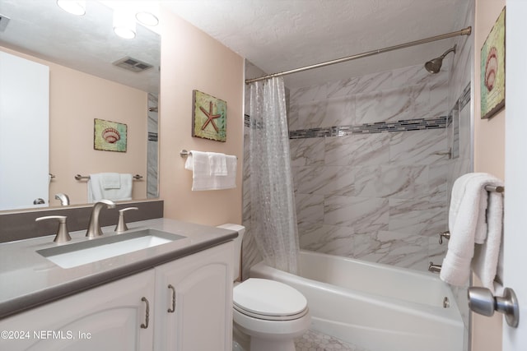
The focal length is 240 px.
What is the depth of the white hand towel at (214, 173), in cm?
164.0
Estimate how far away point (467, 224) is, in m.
0.749
